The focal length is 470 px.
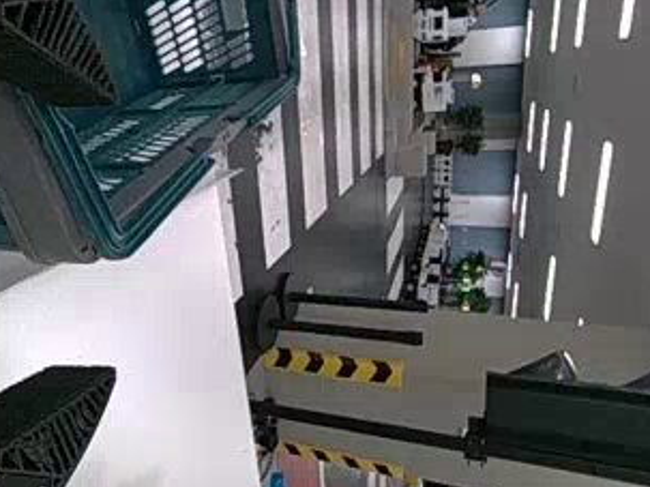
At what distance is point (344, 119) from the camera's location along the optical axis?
425.0 centimetres

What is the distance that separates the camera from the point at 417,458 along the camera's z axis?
2639 mm

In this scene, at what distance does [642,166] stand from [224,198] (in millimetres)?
4348

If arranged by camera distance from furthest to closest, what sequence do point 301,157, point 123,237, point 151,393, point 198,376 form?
point 301,157 → point 198,376 → point 151,393 → point 123,237

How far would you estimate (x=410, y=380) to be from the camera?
8.304ft

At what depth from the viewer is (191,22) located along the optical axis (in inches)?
16.82

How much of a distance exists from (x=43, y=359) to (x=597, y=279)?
6.614 metres

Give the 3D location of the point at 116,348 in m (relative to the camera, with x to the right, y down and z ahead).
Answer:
(-0.203, 0.103, 0.441)

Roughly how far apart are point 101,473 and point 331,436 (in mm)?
2520

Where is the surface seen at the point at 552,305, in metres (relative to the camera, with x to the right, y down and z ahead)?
(3.899, 1.071, 8.327)

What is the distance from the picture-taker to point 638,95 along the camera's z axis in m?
4.876

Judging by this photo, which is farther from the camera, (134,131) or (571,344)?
(571,344)

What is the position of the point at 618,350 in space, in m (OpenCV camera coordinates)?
(1.610, 0.590, 2.680)

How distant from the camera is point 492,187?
14314mm

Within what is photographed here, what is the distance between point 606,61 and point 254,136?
18.232 feet

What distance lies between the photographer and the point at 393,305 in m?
2.861

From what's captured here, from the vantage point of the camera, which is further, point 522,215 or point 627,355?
point 522,215

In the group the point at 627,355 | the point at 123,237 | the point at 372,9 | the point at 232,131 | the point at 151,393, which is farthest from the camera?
the point at 372,9

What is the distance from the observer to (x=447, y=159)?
47.082 ft

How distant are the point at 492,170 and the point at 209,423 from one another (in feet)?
48.294

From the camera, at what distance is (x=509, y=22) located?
13240 mm

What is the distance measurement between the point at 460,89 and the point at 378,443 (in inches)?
518.95

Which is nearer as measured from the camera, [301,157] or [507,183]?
[301,157]
